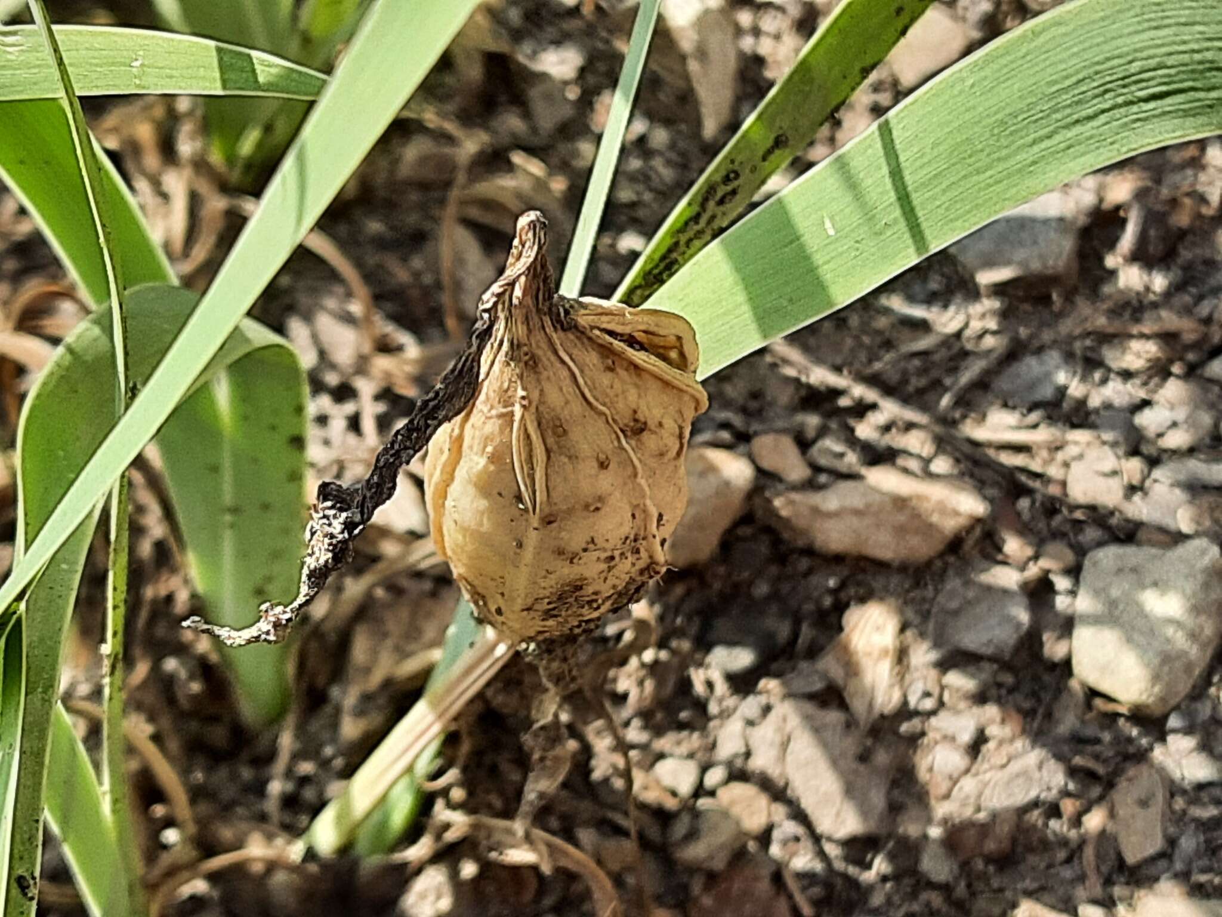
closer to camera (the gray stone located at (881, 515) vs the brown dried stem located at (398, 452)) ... the brown dried stem
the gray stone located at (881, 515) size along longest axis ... 35 mm
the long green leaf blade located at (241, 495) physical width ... 19 mm
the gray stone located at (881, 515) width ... 15 mm
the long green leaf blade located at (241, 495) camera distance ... 281 mm
